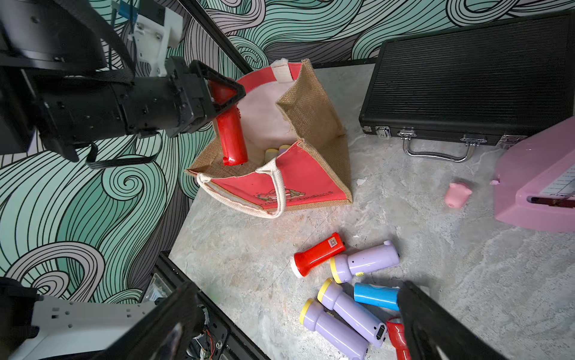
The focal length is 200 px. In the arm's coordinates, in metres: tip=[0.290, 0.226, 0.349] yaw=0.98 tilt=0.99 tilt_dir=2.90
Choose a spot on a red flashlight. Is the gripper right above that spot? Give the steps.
Red flashlight: at (304, 260)
Where the gripper would land: (380, 285)
Gap right in the picture ≈ -0.140 m
Gap up in the picture ≈ 0.041 m
Picture right, in the arm's axes = (cos(yaw), sin(yaw)) = (cos(0.98), sin(0.98)) = (0.557, 0.830)
Picture up, in the arm's axes = (-sin(yaw), cos(yaw)) = (-0.830, 0.557)
Move = gap right * picture right + gap up * picture up = -0.140 * (0.557, 0.830) + 0.041 * (-0.830, 0.557) = (-0.112, -0.093) m
New position = tip + move = (0.290, 0.226) + (-0.112, -0.093) = (0.178, 0.133) m
Distance to move = sqrt((-0.112)^2 + (-0.093)^2) = 0.146 m
Lined up (within 0.02 m)? 0.146 >= 0.02, so no
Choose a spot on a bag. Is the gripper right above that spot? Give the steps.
Bag: at (286, 109)
Where the gripper would land: (380, 285)
Gap right in the picture ≈ -0.083 m
Gap up in the picture ≈ 0.250 m
Picture right, in the arm's axes = (cos(yaw), sin(yaw)) = (cos(0.98), sin(0.98)) = (0.557, 0.830)
Picture up, in the arm's axes = (-sin(yaw), cos(yaw)) = (-0.830, 0.557)
Move = gap right * picture right + gap up * picture up = -0.083 * (0.557, 0.830) + 0.250 * (-0.830, 0.557) = (-0.254, 0.070) m
New position = tip + move = (0.290, 0.226) + (-0.254, 0.070) = (0.036, 0.296) m
Distance to move = sqrt((-0.254)^2 + 0.070^2) = 0.263 m
Lined up (within 0.02 m)? 0.263 >= 0.02, so no
